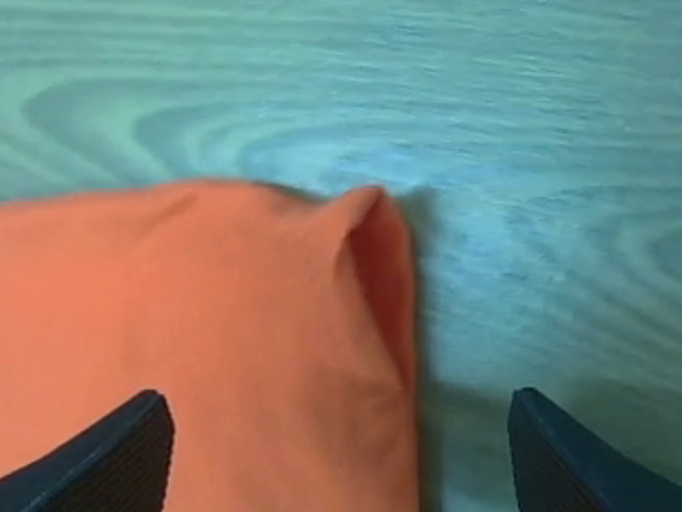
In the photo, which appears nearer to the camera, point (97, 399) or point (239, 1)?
point (239, 1)

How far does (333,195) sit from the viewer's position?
0.591ft

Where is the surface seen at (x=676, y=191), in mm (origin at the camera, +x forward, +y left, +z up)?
(149, -58, 11)

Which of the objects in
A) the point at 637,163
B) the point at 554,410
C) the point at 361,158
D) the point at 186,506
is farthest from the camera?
the point at 186,506

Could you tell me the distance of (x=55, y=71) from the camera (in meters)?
0.22

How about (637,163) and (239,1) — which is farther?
(239,1)

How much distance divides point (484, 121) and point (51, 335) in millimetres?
121

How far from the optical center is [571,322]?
158 millimetres

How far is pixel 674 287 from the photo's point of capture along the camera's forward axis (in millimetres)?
149

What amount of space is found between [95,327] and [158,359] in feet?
0.07

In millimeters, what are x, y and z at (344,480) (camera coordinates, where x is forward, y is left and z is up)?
(179, -1, -47)

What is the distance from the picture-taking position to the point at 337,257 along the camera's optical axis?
0.17 metres

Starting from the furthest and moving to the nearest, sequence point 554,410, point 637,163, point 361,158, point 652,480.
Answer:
point 361,158 → point 637,163 → point 554,410 → point 652,480

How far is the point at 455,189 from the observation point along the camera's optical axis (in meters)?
0.17

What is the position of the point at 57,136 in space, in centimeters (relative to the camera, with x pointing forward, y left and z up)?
(21.5, 6.9, 2.9)

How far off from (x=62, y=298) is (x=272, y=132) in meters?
0.07

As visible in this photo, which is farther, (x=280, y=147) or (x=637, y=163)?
(x=280, y=147)

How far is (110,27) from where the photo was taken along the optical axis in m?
0.21

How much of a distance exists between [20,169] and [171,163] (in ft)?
0.16

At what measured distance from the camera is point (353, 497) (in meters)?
0.18

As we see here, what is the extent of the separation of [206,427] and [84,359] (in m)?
0.04

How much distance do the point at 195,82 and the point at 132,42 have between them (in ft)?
0.07

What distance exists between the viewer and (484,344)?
16.5cm
